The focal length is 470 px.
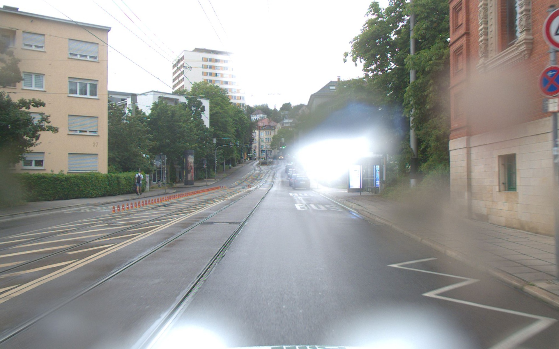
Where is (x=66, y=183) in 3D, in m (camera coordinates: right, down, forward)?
(-14.03, 0.76, 30.35)

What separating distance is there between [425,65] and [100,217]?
1615 centimetres

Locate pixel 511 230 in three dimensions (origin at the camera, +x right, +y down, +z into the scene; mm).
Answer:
(5885, 1448, 12185)

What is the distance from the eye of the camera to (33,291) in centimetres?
622

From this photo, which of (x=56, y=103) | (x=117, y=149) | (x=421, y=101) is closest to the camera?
(x=421, y=101)

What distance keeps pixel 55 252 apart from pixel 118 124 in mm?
37509

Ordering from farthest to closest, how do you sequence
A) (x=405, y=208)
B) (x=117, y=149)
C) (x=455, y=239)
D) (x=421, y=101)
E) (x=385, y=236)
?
(x=117, y=149), (x=421, y=101), (x=405, y=208), (x=385, y=236), (x=455, y=239)

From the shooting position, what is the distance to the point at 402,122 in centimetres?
2746

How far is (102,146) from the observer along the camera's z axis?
36.8 metres

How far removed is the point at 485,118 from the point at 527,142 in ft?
8.58

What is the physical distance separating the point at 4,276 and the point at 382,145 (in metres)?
22.8

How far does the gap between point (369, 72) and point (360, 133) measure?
3.66 meters

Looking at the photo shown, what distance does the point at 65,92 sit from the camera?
116ft

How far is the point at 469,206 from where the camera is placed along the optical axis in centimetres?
1532

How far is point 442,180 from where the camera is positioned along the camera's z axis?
751 inches

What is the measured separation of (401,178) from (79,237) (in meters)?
23.2

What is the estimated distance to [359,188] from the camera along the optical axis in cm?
3604

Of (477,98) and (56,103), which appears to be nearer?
(477,98)

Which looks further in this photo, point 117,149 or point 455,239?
point 117,149

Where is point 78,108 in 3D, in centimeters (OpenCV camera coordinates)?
(-1569, -462, 3587)

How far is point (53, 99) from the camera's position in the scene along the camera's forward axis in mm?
34894

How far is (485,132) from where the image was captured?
14.3m

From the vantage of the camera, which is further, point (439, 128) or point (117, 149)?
point (117, 149)
